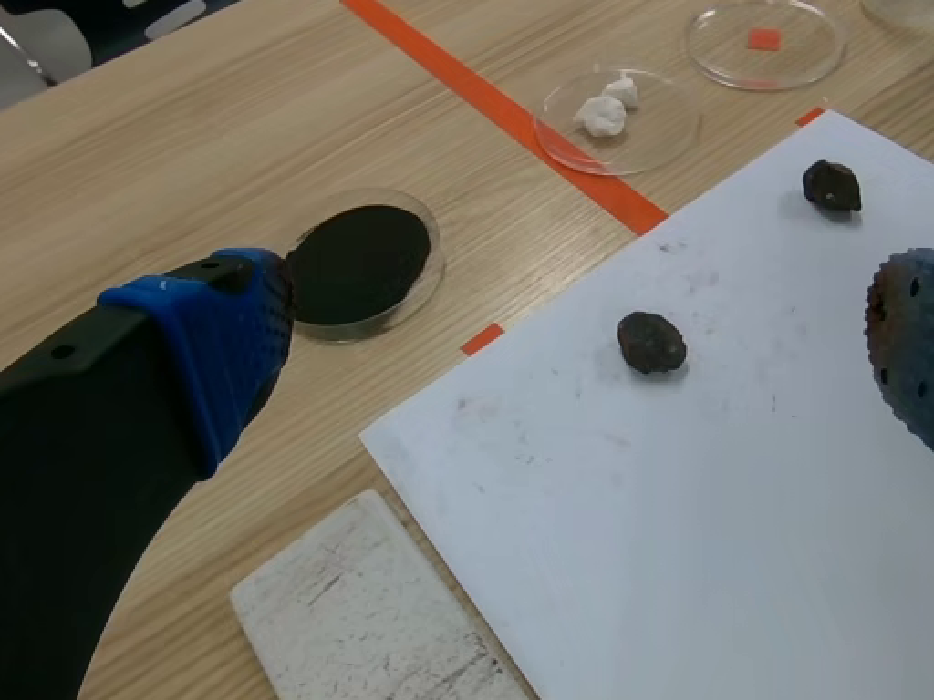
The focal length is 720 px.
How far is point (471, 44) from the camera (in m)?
0.477
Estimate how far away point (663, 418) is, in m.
0.289
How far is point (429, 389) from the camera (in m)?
0.312
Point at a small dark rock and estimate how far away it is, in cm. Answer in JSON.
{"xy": [650, 339], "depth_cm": 29.4}
